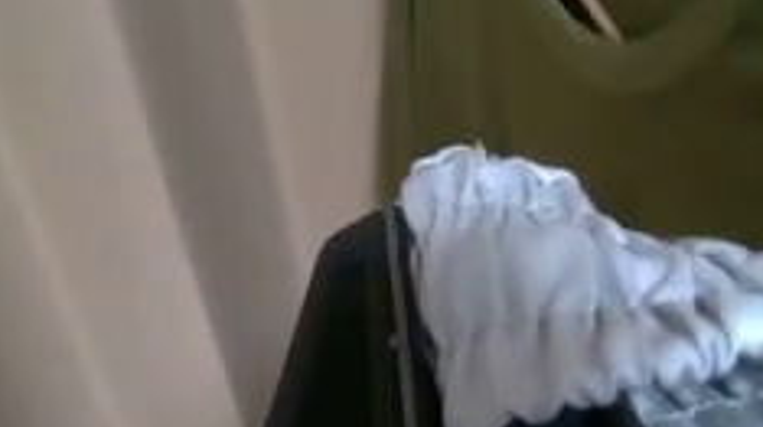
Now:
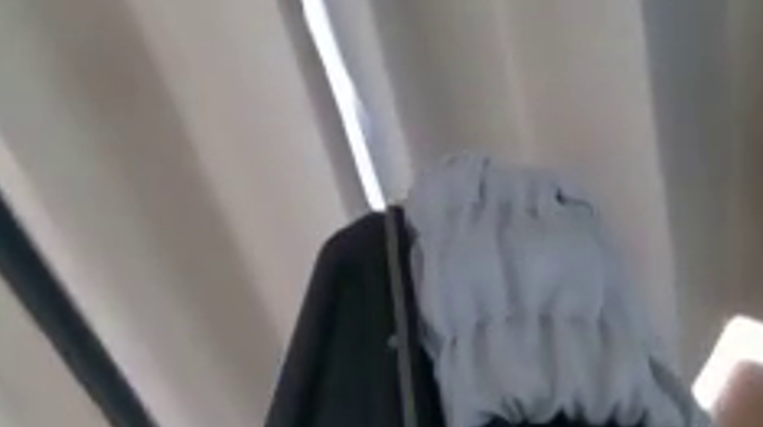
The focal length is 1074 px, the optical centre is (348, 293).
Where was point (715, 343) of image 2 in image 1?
out of view
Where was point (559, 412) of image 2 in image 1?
on the gripper
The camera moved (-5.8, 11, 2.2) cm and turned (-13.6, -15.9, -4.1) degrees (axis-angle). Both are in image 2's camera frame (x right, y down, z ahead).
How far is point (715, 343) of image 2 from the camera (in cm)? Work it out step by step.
In image 1: out of view, so can't triangulate
Depth by eye ≈ 101.3 cm
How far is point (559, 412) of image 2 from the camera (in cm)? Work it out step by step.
In image 1: it moves with the camera, so can't triangulate
Depth by eye ≈ 8.5 cm
